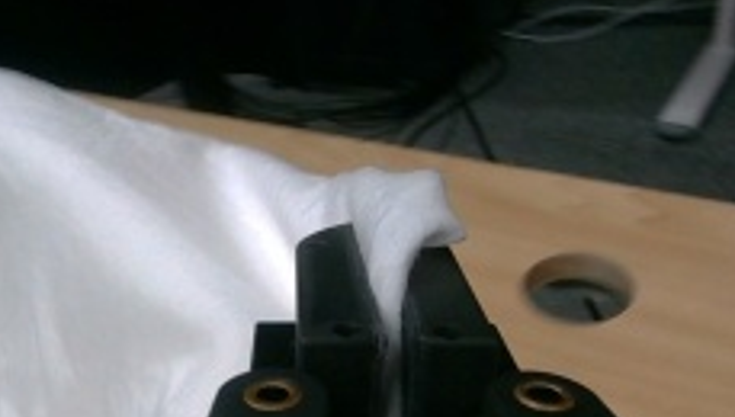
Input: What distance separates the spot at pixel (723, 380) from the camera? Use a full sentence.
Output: In camera coordinates, the spot at pixel (723, 380) has a depth of 29.0 centimeters.
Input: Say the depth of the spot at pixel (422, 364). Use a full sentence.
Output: The spot at pixel (422, 364) is at a depth of 7.7 centimeters.
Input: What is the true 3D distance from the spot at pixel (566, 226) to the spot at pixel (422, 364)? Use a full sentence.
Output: The distance from the spot at pixel (566, 226) to the spot at pixel (422, 364) is 32.4 centimeters.
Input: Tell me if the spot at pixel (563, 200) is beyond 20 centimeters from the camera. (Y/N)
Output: Y
